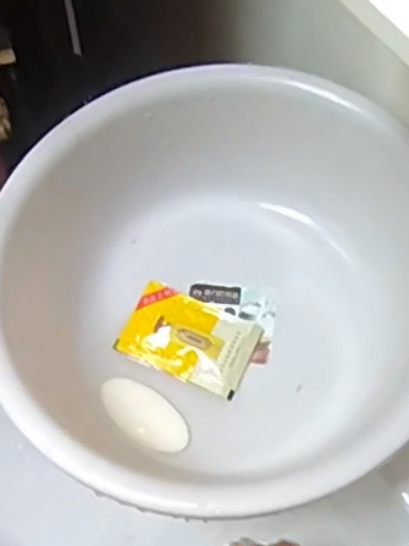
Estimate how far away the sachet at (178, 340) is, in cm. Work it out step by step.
Edges: (130, 314), (249, 365)
Actual size: about 9.9 cm
Size in pixels = sqrt((249 - 130)^2 + (365 - 314)^2) = 129 px
Focal length: about 700 px
Depth = focal length * actual size / size in pixels = 700 * 9.9 / 129 = 53.7 cm
